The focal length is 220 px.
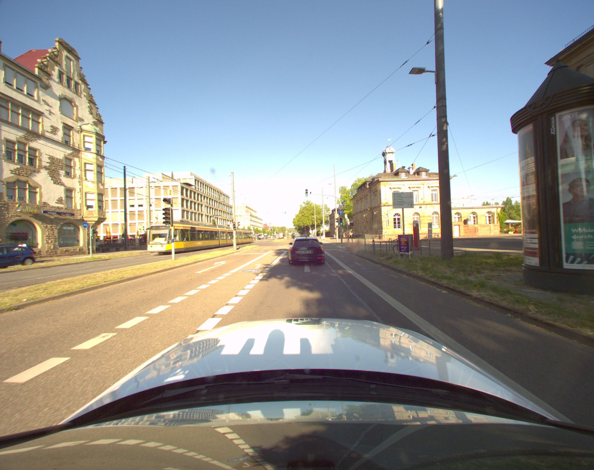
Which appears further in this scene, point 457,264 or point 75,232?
point 75,232

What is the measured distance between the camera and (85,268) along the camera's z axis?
12.1 meters

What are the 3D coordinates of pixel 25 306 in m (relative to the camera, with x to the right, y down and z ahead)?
(-6.06, 1.58, 4.89)

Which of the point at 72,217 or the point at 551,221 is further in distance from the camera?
the point at 72,217

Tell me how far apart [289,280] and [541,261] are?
6548 mm

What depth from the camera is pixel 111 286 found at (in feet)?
23.0

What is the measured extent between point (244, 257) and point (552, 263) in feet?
48.5

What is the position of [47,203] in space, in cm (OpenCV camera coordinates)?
(-2674, -311, 2343)

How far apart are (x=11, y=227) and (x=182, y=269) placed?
24014mm

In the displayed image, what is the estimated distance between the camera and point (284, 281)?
296 inches

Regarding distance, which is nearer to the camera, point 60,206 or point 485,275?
point 485,275

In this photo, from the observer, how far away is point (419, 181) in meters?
38.5

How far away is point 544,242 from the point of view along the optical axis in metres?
5.14

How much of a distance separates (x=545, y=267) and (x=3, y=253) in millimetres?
25244

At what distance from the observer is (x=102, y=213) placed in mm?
28764

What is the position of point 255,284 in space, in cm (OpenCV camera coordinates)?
(-139, 155, 679)

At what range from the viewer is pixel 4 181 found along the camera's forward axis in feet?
65.9

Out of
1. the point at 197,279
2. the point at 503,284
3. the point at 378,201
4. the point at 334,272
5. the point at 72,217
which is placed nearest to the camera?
the point at 503,284

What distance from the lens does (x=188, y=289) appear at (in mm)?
6486

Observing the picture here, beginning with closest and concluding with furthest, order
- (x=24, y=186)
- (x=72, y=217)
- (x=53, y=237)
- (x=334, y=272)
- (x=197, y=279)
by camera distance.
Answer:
1. (x=197, y=279)
2. (x=334, y=272)
3. (x=24, y=186)
4. (x=53, y=237)
5. (x=72, y=217)

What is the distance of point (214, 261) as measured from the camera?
1383 cm

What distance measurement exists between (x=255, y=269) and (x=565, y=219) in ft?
31.3

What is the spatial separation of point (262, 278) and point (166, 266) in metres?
5.60
